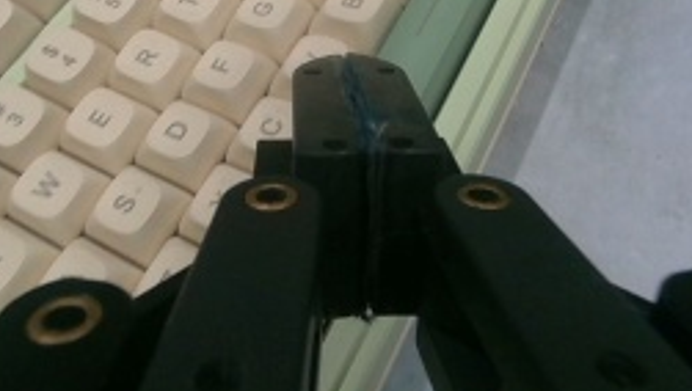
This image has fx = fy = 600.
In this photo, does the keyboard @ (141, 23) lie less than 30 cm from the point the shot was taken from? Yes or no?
yes
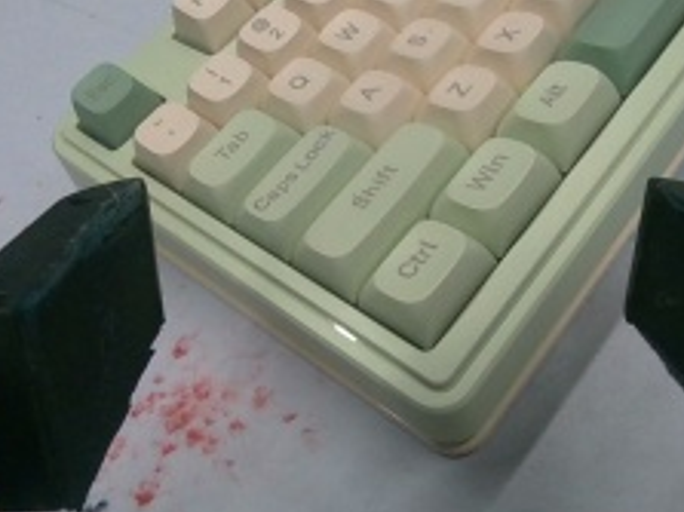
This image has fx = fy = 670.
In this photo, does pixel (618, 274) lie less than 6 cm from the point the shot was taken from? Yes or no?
no
